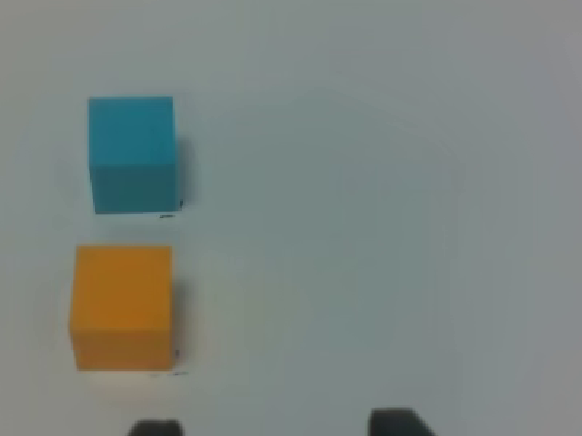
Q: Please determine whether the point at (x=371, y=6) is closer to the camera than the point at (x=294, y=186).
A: No
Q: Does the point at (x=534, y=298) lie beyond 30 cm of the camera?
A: Yes
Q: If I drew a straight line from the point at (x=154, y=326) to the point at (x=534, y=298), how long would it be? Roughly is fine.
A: 19 cm
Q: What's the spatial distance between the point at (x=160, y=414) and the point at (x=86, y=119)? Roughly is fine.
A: 17 cm
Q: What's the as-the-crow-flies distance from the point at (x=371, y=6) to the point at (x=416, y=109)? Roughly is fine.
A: 8 cm
